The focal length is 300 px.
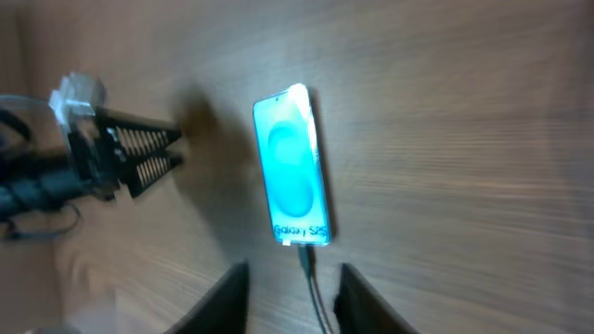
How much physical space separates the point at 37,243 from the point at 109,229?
0.354m

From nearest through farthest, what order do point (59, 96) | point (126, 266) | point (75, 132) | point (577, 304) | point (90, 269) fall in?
point (577, 304) → point (75, 132) → point (59, 96) → point (126, 266) → point (90, 269)

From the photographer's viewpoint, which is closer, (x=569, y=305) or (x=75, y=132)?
(x=569, y=305)

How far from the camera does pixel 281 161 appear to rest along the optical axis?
30.1 cm

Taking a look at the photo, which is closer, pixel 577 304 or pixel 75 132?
pixel 577 304

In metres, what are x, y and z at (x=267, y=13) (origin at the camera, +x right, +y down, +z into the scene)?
(-0.026, -0.152, 0.299)

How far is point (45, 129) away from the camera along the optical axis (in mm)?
655

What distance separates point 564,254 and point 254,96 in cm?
28.4

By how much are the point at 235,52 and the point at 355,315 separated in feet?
1.025

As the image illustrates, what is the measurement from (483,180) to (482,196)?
12mm

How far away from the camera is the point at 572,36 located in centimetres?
18.0

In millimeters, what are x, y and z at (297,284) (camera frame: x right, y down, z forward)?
(3, 125, 319)

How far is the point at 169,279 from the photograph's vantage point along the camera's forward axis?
456 mm

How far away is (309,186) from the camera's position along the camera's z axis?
0.286m

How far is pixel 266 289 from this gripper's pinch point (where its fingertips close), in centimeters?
27.4

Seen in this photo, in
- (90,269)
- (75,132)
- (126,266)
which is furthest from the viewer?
(90,269)

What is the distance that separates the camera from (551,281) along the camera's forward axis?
200 mm

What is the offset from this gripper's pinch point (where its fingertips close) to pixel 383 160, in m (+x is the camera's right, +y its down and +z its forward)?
(0.075, -0.040, 0.157)

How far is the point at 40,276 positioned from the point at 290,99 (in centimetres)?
83.9

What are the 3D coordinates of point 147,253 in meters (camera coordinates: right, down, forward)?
(-0.237, 0.141, 0.482)

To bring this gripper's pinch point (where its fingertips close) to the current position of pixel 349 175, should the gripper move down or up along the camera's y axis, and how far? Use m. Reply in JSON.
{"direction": "up", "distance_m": 0.026}

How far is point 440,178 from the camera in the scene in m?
0.230

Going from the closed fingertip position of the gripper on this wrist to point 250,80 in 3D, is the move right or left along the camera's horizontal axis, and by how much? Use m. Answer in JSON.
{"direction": "left", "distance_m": 0.047}

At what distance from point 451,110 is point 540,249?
111 millimetres

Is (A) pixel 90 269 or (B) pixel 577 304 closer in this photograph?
(B) pixel 577 304

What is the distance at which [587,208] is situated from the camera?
7.30 inches

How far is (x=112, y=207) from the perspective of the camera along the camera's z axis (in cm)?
52.8
